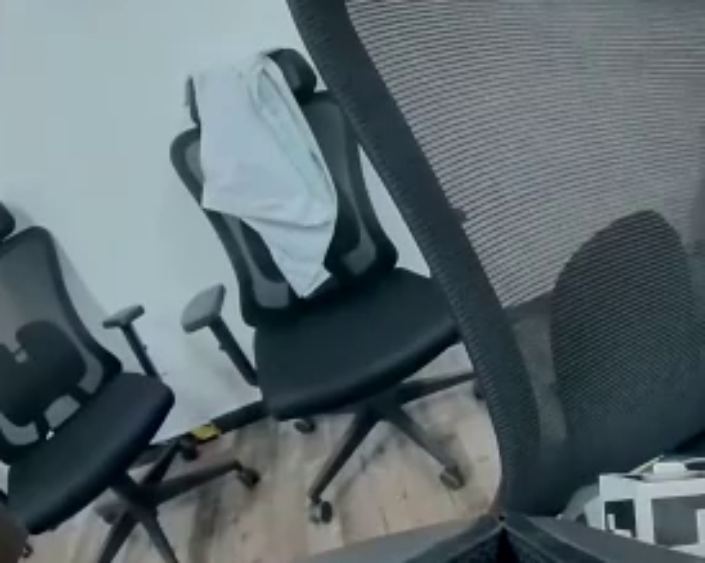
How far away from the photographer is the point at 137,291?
1.316m

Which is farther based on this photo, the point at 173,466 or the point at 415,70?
the point at 173,466

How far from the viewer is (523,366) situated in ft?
0.807

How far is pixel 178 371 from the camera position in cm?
142.6

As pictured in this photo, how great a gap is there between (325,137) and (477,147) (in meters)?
0.940

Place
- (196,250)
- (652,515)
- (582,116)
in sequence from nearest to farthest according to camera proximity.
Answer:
(652,515) < (582,116) < (196,250)

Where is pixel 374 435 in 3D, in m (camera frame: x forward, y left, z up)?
(1.217, -0.052, -0.493)

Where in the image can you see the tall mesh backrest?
(603, 206)

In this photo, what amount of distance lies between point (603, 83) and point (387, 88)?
0.160m

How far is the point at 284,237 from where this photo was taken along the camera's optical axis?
1.104m

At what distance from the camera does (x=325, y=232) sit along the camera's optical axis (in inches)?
44.20

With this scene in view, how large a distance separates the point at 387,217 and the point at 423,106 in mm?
951

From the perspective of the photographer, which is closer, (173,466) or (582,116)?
(582,116)

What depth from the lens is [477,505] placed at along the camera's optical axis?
0.830 m

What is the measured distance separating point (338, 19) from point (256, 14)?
1.087 metres

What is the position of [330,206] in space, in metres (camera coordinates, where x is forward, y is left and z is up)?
(1.118, 0.063, 0.205)

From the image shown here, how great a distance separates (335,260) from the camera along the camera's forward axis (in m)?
1.181

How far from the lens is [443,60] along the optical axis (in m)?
0.246
